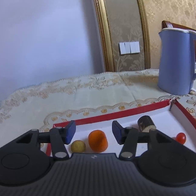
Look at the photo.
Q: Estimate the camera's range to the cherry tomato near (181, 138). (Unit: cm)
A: 17.2 centimeters.
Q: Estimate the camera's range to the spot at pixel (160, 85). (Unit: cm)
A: 39.4 centimeters.
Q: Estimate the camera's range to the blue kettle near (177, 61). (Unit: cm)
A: 29.3 centimeters.
